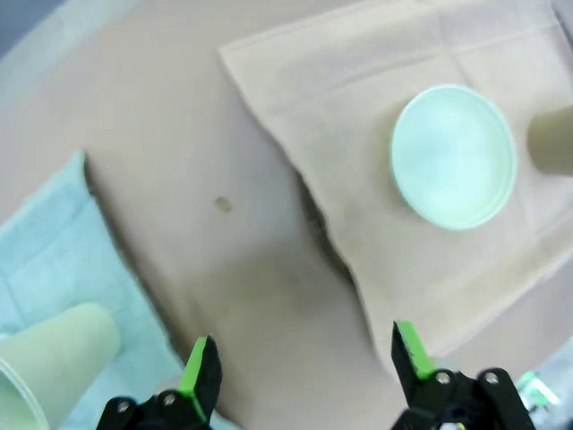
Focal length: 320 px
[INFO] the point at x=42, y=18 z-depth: 23.5 cm.
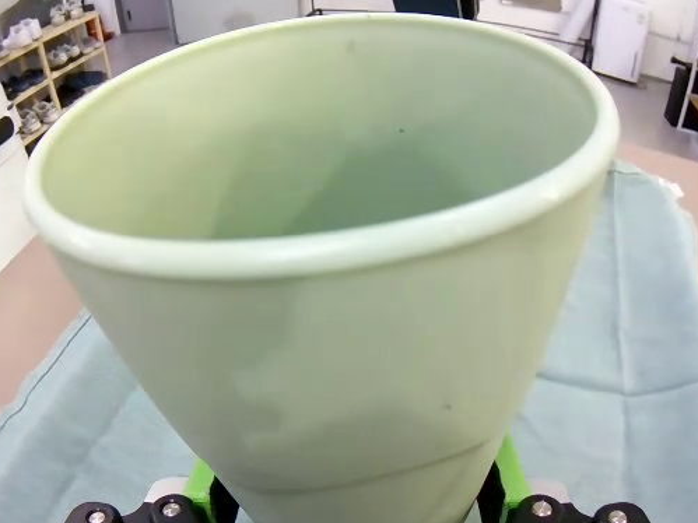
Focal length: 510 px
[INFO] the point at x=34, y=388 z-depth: 23.0 cm.
